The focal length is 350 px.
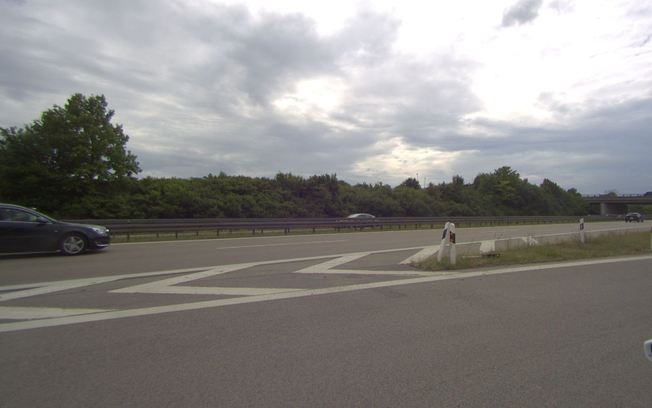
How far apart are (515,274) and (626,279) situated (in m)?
2.23

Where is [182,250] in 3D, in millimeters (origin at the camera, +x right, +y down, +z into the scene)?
(-4550, 1423, 10973)

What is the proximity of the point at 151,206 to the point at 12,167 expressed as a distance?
1018 cm

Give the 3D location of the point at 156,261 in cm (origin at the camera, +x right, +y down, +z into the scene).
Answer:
(-421, 138, 859)

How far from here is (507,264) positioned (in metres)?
8.67

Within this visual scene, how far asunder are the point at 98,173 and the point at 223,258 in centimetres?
2746

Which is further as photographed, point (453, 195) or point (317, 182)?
point (453, 195)

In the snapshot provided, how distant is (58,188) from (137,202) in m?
6.15

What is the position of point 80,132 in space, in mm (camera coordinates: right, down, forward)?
(-21444, -5984, 30260)

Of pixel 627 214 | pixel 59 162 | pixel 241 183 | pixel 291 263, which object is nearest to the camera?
pixel 291 263

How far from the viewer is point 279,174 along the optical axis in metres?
48.1

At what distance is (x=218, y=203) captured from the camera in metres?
36.1

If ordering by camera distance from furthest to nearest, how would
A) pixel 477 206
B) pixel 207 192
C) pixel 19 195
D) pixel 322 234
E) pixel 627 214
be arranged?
pixel 477 206
pixel 627 214
pixel 207 192
pixel 19 195
pixel 322 234

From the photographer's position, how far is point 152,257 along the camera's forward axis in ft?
30.5

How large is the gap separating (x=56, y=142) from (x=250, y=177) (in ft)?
63.4

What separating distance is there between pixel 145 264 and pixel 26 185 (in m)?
28.2

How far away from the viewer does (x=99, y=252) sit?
1024cm

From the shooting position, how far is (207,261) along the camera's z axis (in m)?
8.59

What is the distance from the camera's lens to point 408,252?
10.8 metres

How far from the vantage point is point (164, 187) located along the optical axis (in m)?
34.7

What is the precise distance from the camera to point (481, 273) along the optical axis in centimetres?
757

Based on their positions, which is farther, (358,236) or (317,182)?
(317,182)

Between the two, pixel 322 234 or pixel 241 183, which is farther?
pixel 241 183
